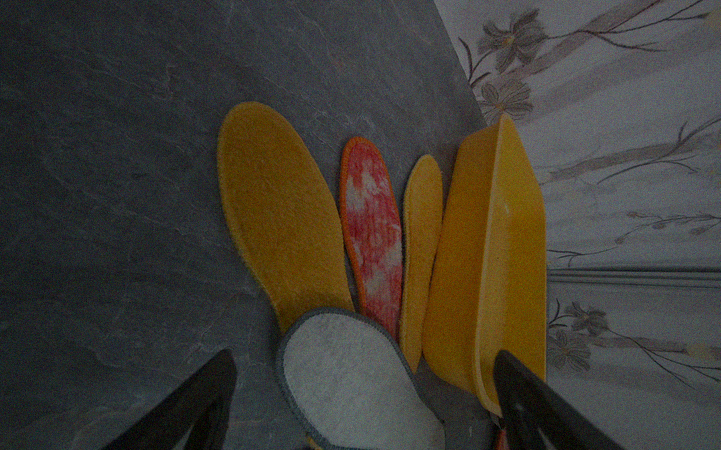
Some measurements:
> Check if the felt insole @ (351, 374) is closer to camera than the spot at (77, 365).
No.
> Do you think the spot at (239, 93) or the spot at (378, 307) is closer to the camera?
spot at (239, 93)
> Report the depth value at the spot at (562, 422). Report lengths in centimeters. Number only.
6.2
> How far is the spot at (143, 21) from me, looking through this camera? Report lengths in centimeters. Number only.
13.2
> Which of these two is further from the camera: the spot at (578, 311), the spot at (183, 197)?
spot at (578, 311)
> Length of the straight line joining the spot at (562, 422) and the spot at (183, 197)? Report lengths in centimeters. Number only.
17.6
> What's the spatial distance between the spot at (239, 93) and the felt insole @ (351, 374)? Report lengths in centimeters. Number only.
19.6
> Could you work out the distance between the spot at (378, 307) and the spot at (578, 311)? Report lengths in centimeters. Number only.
80.9
